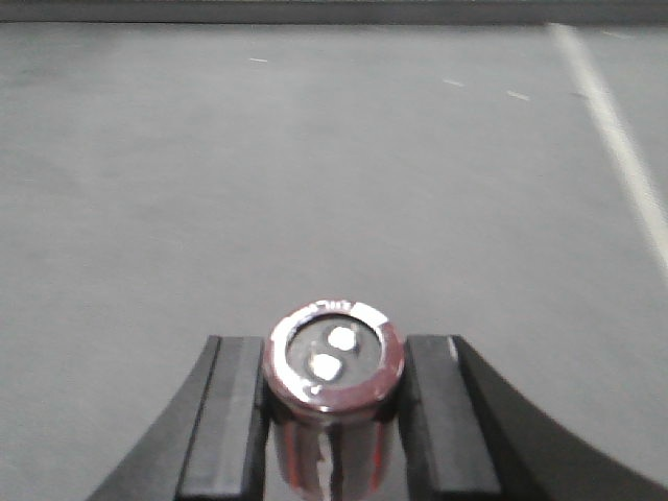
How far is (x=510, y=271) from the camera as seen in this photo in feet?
1.803

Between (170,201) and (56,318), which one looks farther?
(170,201)

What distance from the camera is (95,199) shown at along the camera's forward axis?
629mm

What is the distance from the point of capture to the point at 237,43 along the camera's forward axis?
0.888 meters

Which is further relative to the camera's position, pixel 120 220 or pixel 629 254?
pixel 120 220

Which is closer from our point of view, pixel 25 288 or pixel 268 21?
pixel 25 288

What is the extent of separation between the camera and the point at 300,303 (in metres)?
0.527

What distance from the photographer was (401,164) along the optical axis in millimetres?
670

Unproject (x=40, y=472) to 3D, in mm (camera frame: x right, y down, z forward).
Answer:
(-231, 188, 410)

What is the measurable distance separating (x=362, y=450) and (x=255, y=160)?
1.993ft

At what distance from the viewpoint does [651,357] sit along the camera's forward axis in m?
0.418

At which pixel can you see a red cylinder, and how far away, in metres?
[334,364], 0.100 metres

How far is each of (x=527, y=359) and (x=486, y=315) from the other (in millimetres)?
66

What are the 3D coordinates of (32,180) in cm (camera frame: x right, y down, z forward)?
(-37.6, -6.7, 65.3)

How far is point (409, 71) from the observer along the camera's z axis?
819 mm

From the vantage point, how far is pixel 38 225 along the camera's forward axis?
23.55 inches

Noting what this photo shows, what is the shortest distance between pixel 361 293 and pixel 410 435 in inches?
17.54

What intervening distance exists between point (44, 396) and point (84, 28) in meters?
0.718
